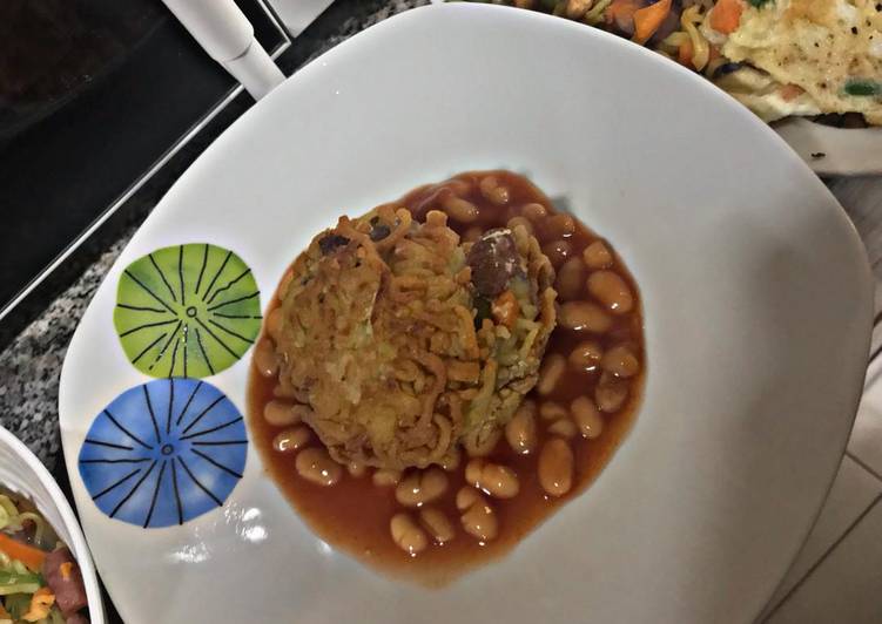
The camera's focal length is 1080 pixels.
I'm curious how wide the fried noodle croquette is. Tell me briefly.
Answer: 2.7 in wide.
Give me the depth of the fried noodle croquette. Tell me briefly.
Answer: 9.9 in, roughly.
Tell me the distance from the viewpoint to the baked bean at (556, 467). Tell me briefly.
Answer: I'd say 10.3 in.
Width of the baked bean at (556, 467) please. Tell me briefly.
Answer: About 0.3 in across.
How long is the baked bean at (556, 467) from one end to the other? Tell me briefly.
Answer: 0.6 in end to end.
